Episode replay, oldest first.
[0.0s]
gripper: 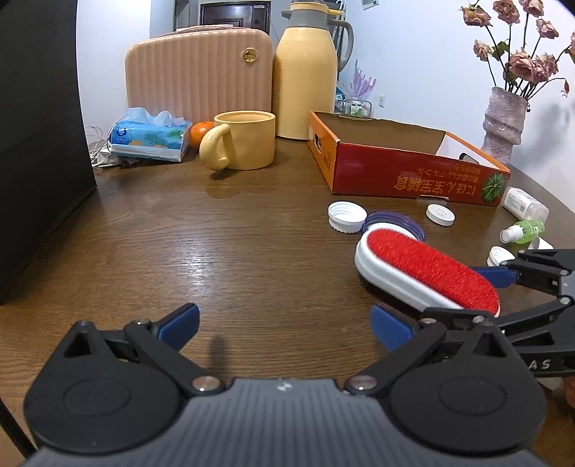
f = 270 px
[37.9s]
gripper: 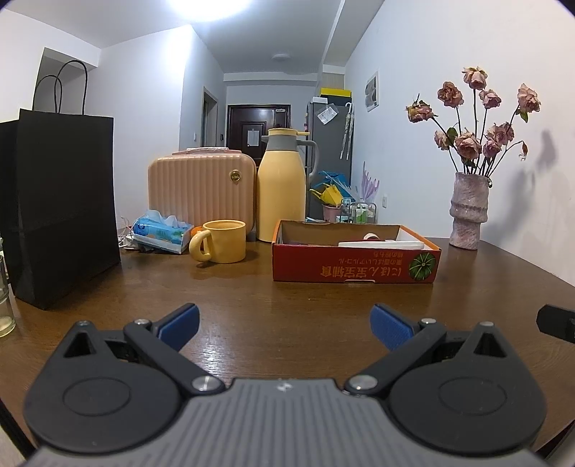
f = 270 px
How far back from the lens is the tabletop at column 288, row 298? 16.9 inches
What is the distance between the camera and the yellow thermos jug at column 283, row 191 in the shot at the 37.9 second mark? 27.9 inches
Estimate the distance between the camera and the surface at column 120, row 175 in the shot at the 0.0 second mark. 15.2 inches
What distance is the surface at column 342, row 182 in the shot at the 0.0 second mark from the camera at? 13.2 inches
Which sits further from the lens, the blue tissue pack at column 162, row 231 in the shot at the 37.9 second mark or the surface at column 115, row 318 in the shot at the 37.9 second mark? The blue tissue pack at column 162, row 231 in the shot at the 37.9 second mark
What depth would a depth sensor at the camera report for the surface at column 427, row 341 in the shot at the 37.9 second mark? 3.0 inches
